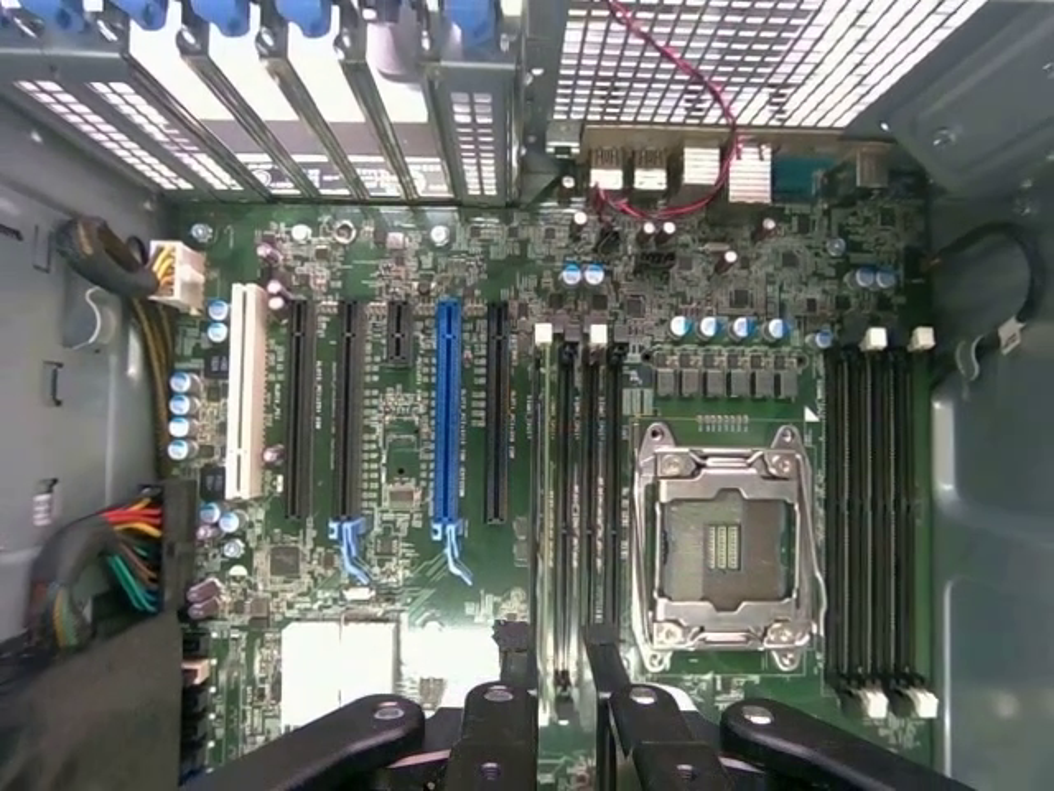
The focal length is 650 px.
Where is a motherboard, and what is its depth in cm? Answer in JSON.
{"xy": [562, 419], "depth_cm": 27.4}
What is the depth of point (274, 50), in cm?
16.9
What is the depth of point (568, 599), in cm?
27.0
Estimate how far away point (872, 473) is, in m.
0.28
